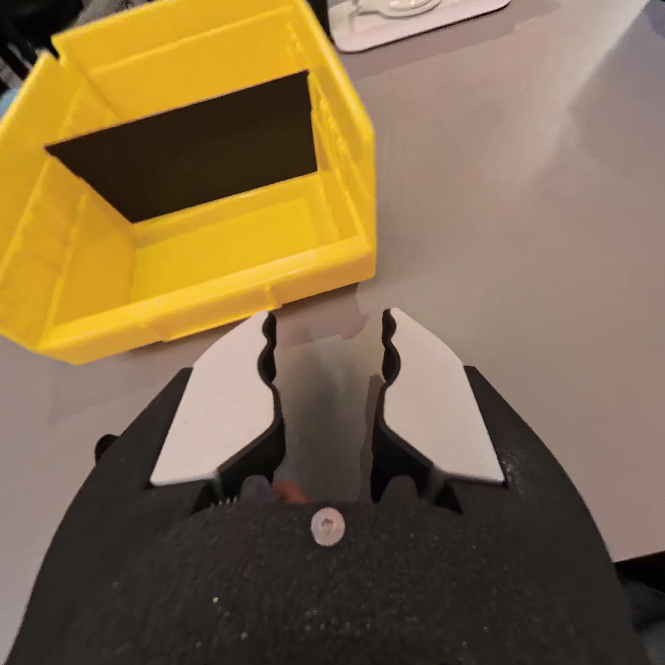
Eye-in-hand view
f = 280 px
Distance from camera: which is greater, the black divider at pixel (194,147) or the surface at (136,116)?
=> the surface at (136,116)
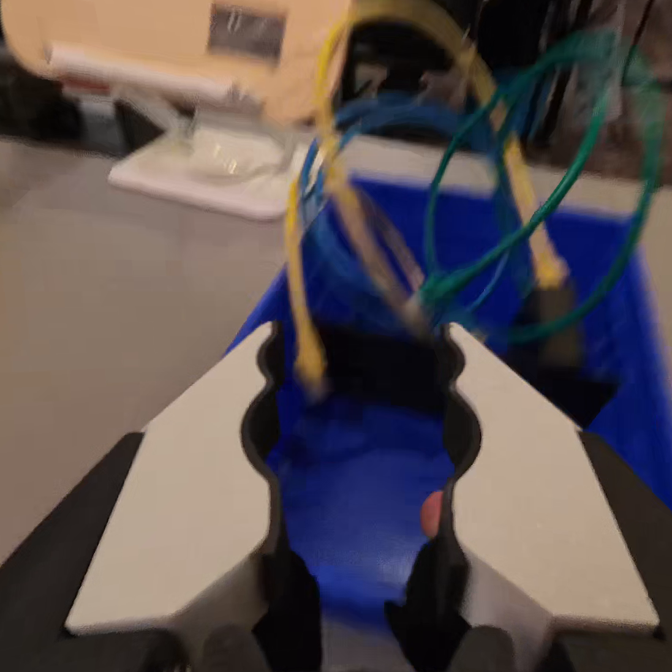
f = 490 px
Distance from camera: which is greater, the blue plastic bin at pixel (650,361) or the grey counter at pixel (65,361)?
=> the grey counter
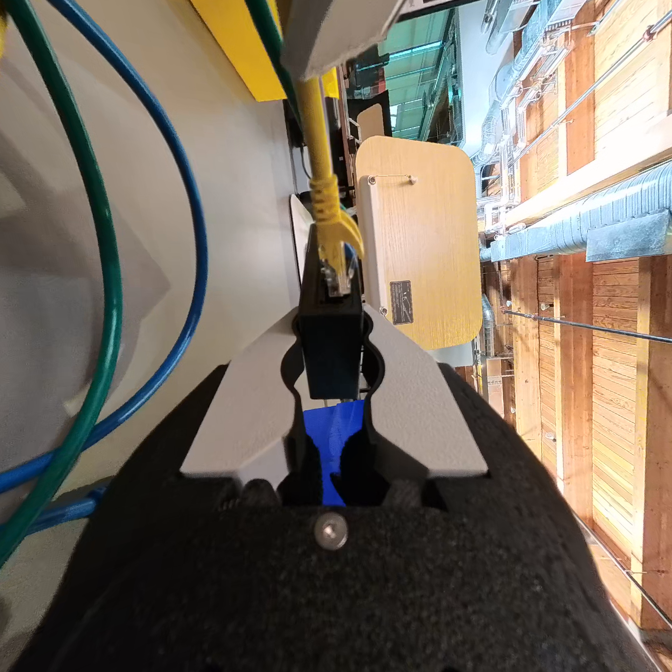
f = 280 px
Distance from camera: which is greater, the surface at (205,328) or the yellow plug at pixel (336,261)?
=> the surface at (205,328)
